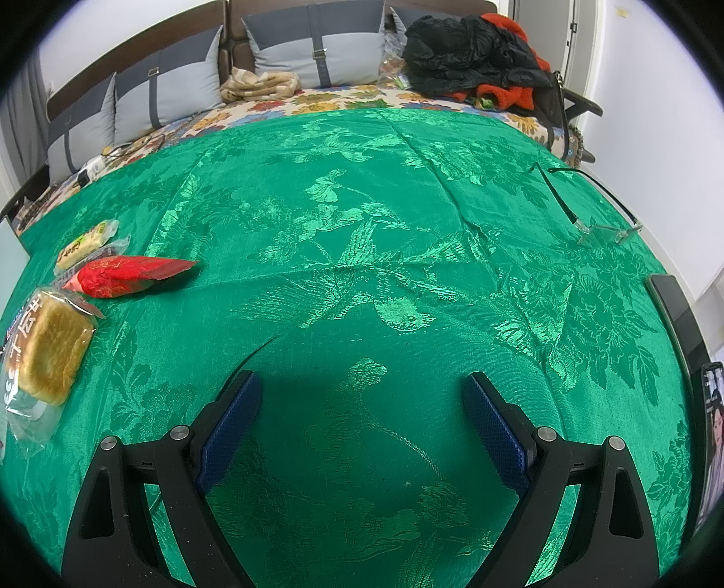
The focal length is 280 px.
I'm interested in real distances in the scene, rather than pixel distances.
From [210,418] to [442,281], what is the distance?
133 millimetres

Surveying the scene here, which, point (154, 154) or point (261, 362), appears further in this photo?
point (154, 154)

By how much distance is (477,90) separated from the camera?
2.223ft

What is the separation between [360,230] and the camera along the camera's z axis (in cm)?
18.1

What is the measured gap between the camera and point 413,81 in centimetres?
78.9

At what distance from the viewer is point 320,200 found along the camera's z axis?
0.205m

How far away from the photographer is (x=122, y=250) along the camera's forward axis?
0.180 metres

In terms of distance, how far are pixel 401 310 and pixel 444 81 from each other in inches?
38.77

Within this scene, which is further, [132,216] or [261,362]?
[132,216]

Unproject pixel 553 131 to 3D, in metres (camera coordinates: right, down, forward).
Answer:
(0.694, -0.597, 0.682)

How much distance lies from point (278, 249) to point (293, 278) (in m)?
0.029

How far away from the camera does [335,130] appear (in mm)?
312

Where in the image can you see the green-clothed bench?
(362,226)

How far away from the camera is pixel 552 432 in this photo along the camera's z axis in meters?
0.065

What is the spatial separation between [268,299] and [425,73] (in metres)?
1.035

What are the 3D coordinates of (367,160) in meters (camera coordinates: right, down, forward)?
(0.008, -0.134, 0.248)

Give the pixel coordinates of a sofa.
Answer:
[136,68]

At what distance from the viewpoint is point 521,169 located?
25.5 centimetres

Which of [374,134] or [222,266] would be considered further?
[374,134]
